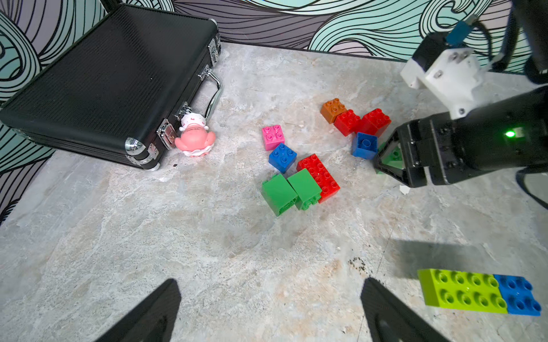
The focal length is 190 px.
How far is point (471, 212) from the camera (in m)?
0.284
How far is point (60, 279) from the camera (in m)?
0.229
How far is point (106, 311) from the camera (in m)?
0.216
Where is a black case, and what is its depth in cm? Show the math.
Position in the image: (104, 73)
Edge pixels: (65, 150), (213, 20)
Apparent size = √((213 - 65)² + (150 - 20)²) = 197 px
Physical size ≈ 32.2 cm
Depth = focal length × physical size / apparent size = 190 × 32.2 / 197 = 31.1 cm
